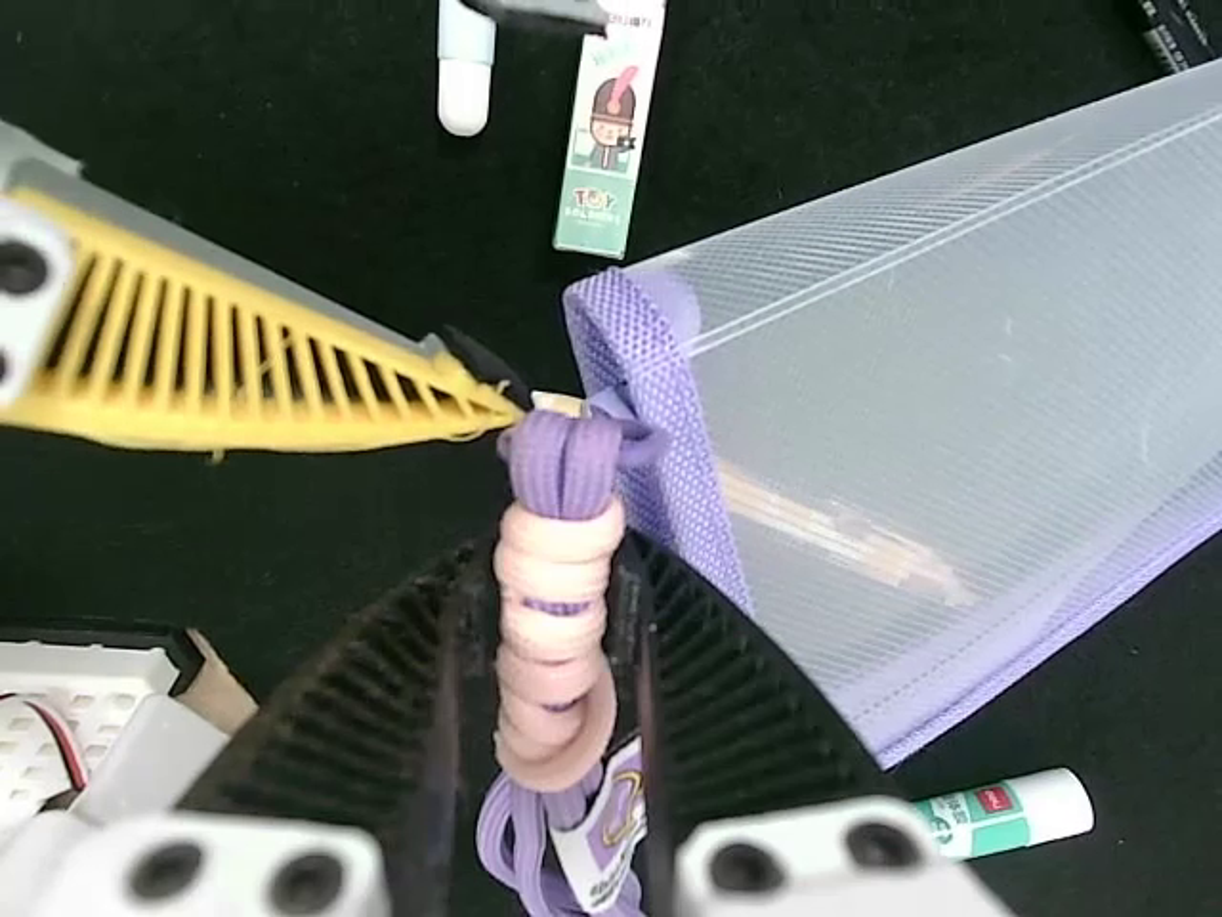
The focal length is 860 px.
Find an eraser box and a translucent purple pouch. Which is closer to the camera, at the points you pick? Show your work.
Eraser box: at (613, 134), depth ≈ 19.8 cm
Translucent purple pouch: at (917, 384), depth ≈ 24.0 cm
Comparison: 19.8 < 24.0
Closer: eraser box
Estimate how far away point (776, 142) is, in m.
0.216
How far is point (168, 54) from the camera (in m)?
0.194
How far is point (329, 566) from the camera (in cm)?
23.5
